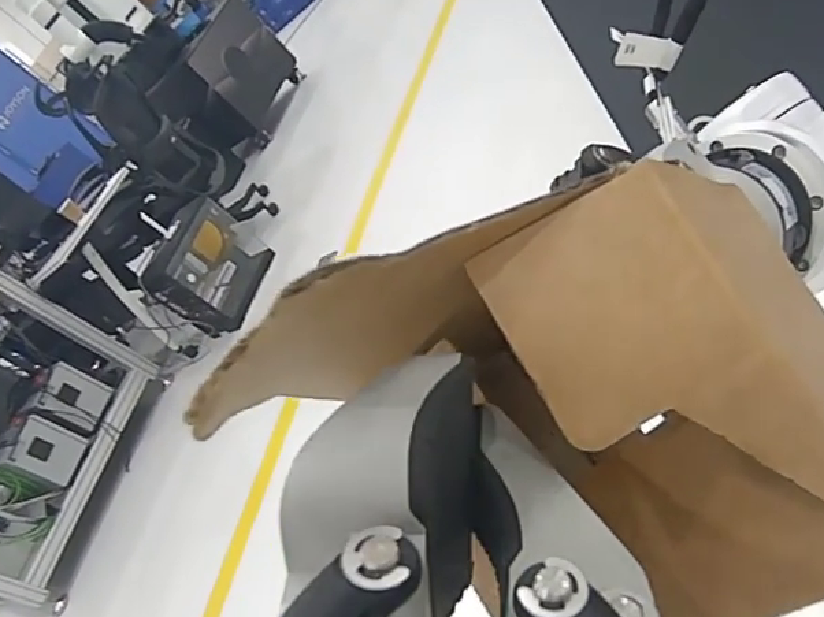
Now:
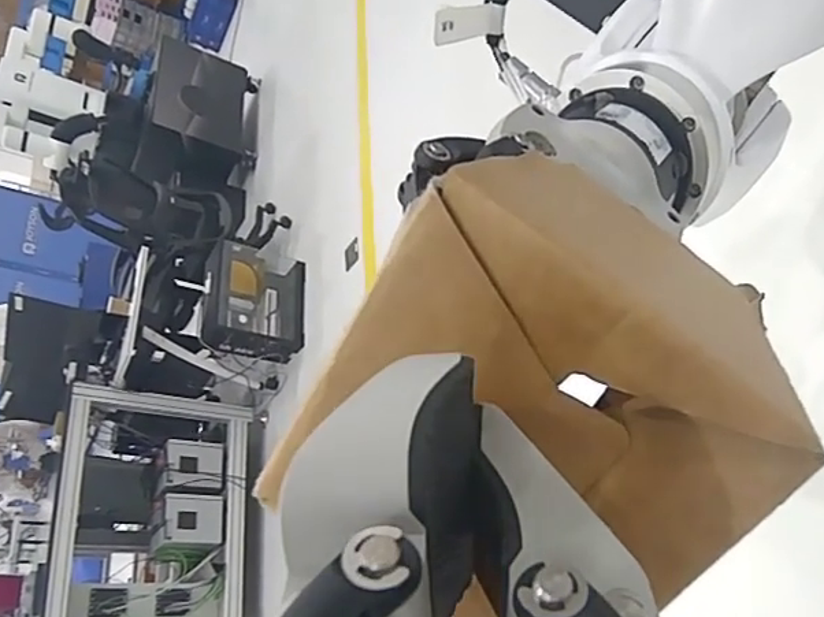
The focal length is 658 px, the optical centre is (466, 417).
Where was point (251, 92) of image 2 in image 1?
[291, 81]
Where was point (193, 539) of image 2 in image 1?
[38, 471]
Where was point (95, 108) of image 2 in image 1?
[136, 24]
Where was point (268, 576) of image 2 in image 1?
[101, 538]
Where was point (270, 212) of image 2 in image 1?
[261, 194]
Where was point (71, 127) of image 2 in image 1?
[105, 30]
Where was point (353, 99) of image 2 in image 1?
[386, 130]
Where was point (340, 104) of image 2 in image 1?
[371, 129]
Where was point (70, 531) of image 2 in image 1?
out of view
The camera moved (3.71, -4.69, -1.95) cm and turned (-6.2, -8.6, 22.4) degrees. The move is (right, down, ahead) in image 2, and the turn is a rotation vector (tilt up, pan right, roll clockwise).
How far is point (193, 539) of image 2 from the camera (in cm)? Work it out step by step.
Same point in image 1: (38, 471)
Lens distortion: too large to triangulate
Depth by eye ≈ 298.7 cm
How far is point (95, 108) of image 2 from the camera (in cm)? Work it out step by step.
Same point in image 1: (136, 24)
Lens distortion: too large to triangulate
Depth by eye ≈ 414.1 cm
